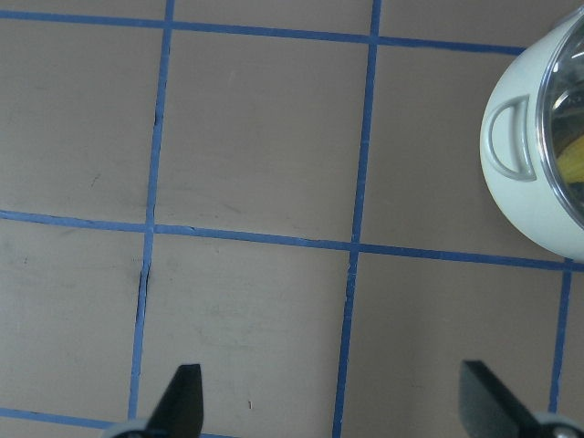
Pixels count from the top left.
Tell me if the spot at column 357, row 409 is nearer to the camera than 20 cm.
Nope
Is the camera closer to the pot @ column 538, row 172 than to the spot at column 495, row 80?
Yep
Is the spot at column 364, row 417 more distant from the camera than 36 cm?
Yep
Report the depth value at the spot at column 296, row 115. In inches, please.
19.1 in
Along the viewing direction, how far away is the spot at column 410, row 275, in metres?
0.480 m
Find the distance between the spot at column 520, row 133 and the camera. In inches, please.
14.0 in
